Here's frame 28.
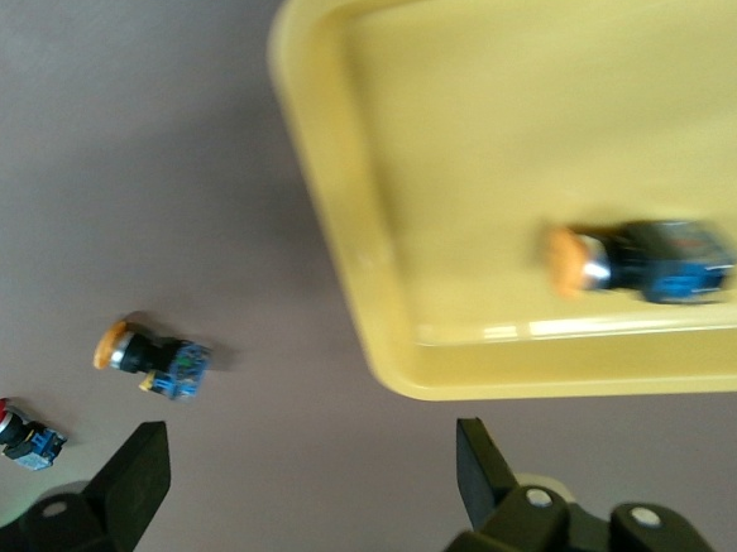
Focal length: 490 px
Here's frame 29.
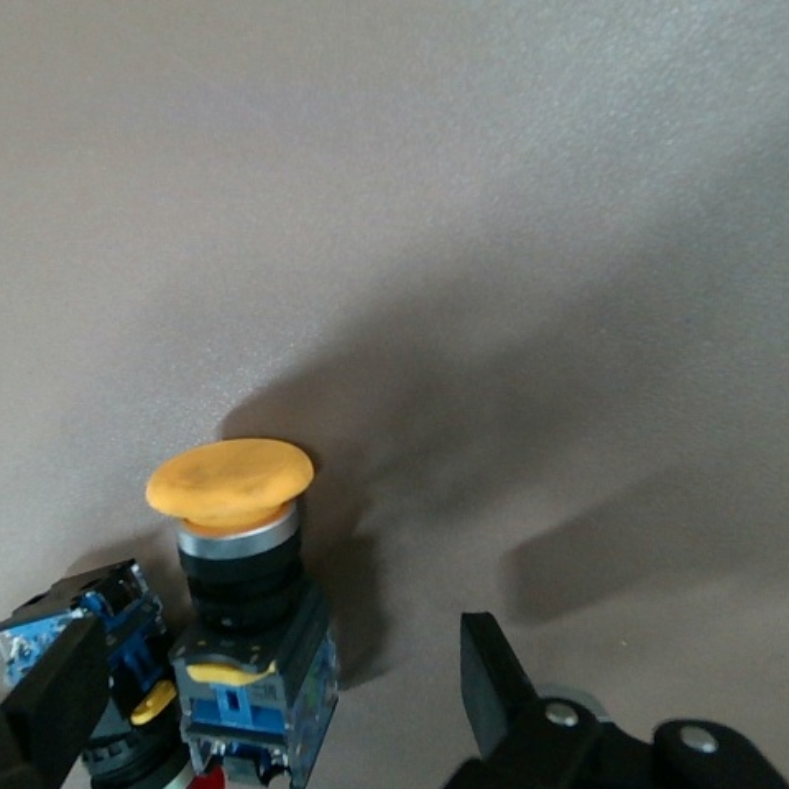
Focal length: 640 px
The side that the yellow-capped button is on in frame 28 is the right.
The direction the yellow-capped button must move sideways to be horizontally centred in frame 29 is right.
